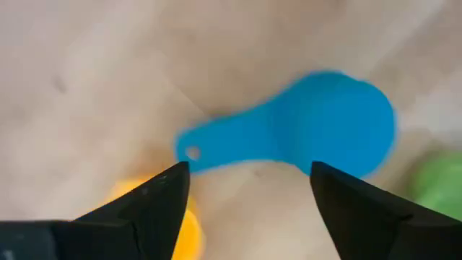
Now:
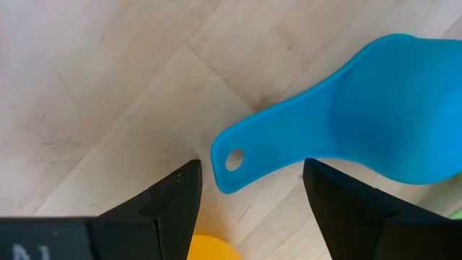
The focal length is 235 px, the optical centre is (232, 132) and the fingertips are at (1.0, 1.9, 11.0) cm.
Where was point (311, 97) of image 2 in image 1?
[253, 112]
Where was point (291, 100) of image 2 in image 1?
[240, 113]
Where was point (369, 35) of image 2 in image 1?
[303, 70]
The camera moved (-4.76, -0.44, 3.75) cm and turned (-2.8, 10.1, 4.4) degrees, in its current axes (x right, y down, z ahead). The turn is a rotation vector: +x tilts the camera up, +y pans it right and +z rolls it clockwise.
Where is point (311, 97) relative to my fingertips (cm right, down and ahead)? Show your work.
Match in image 1: (253, 112)
Lens distortion: small
Corrected for the turn = (253, 112) rotated by (2.8, -10.1, -4.4) degrees = (209, 100)
Disparity in x = 209 - 311 = -102 px
Pixels from centre = 209 - 232 = -23 px
Depth = (focal length * move right - pixels from centre * move ahead) / disparity = (235 * (-4.76) - (-23) * 3.75) / (-102) = (-1118.6 - (-86.25)) / (-102) = -1032.35 / (-102) = 10.1 cm
Right of the camera = (x - centre x) * depth / focal length = (311 - 232) * 10.1 / 235 = 3.4 cm
Down from the camera = (y - centre y) * depth / focal length = (97 - 132) * 10.1 / 235 = -1.5 cm
Offset = (right, down, depth) - fingertips = (3.4, -1.5, 10.1) - (1.0, 1.9, 11.0) = (2.4, -3.4, -0.9) cm
Between the fingers? no
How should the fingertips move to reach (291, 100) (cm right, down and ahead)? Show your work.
Match in image 1: (240, 113)
Lens distortion: small
Corrected for the turn = (240, 113) rotated by (2.8, -10.1, -4.4) degrees = (196, 102)
Disparity in x = 196 - 291 = -95 px
Pixels from centre = 196 - 232 = -36 px
Depth = (focal length * move right - pixels from centre * move ahead) / disparity = (235 * (-4.76) - (-36) * 3.75) / (-95) = (-1118.6 - (-135)) / (-95) = -983.6 / (-95) = 10.4 cm
Right of the camera = (x - centre x) * depth / focal length = (291 - 232) * 10.4 / 235 = 2.6 cm
Down from the camera = (y - centre y) * depth / focal length = (100 - 132) * 10.4 / 235 = -1.4 cm
Offset = (right, down, depth) - fingertips = (2.6, -1.4, 10.4) - (1.0, 1.9, 11.0) = (1.6, -3.3, -0.6) cm
Between the fingers? no
